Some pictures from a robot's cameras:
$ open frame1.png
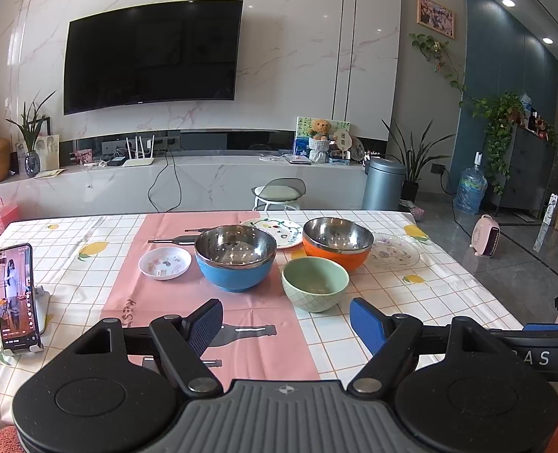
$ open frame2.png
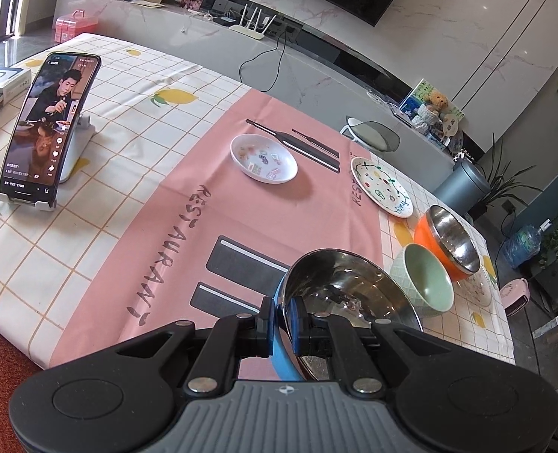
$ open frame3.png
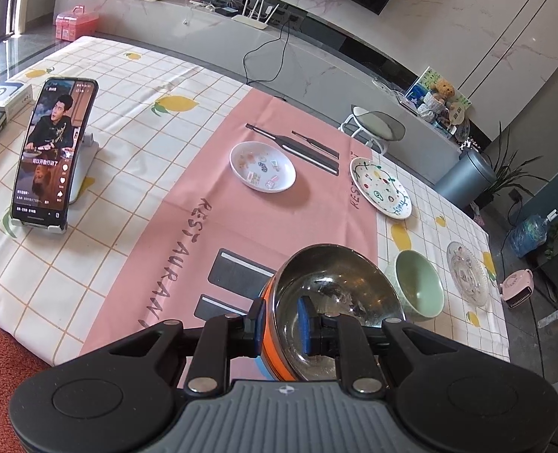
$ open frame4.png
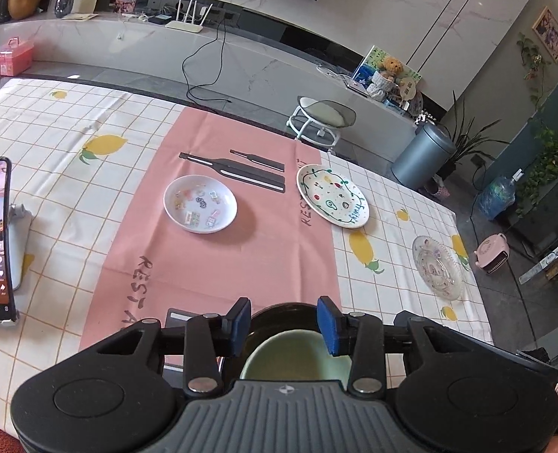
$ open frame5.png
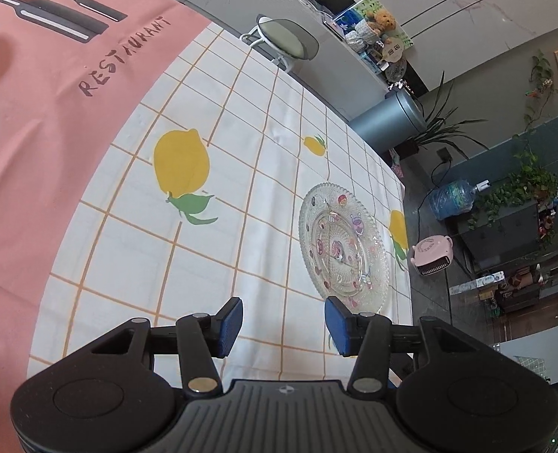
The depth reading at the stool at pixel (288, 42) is 3.0 feet.
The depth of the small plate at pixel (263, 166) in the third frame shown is 1.3 feet.
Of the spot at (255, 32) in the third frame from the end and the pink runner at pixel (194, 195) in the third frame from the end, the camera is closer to the pink runner at pixel (194, 195) in the third frame from the end.
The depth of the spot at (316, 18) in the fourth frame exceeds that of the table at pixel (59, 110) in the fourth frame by 2.9 feet.
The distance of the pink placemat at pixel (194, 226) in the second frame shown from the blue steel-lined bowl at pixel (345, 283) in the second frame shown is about 0.5 feet.
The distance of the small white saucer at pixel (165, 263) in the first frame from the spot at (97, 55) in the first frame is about 5.5 feet.
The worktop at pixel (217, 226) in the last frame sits 0.6 feet from the camera.
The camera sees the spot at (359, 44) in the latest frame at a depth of 3.8 feet.
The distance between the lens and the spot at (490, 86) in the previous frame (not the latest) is 4.5 feet.
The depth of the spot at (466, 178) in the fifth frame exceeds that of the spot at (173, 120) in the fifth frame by 5.7 feet.
